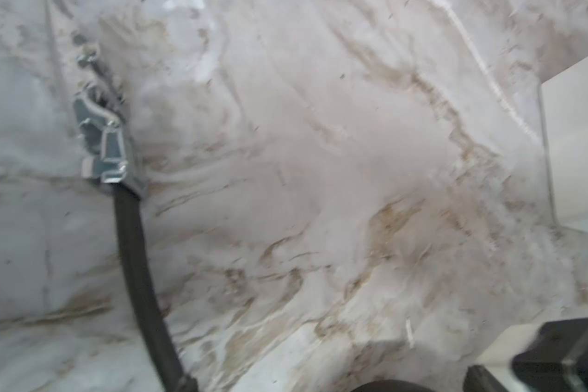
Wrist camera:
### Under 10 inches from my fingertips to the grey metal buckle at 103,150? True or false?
True

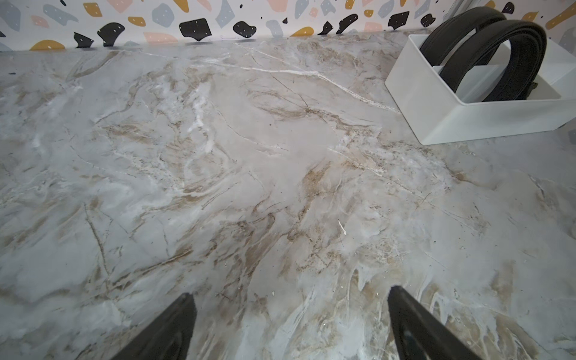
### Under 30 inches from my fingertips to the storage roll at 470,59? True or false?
True

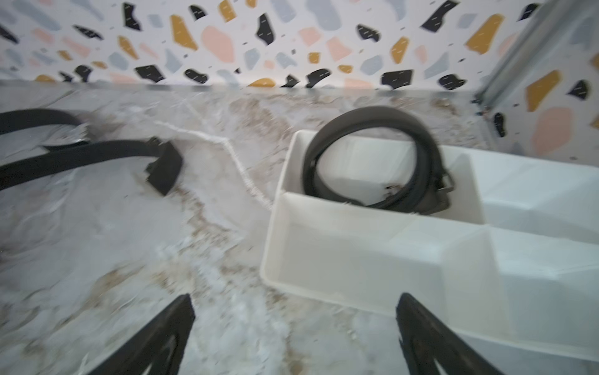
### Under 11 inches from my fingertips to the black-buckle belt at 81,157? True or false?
False

